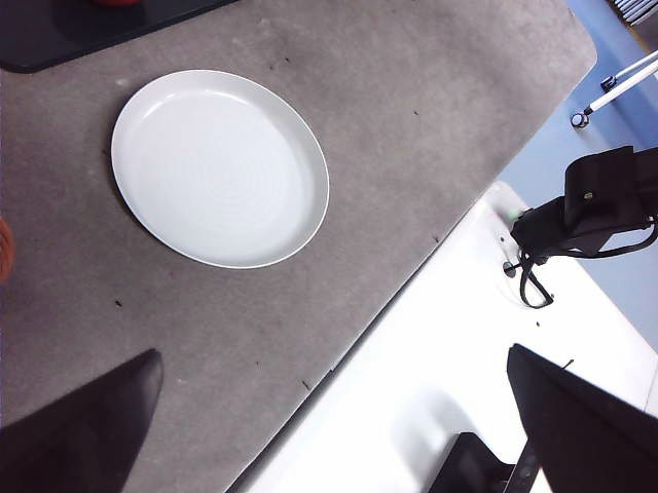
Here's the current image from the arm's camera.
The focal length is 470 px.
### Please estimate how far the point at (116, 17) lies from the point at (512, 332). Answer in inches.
19.7 in

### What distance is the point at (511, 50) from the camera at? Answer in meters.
0.719 m

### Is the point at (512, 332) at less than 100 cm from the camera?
yes

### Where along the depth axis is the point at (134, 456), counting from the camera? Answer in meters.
0.109 m

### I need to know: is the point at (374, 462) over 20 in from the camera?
no

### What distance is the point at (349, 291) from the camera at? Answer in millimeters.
440 mm

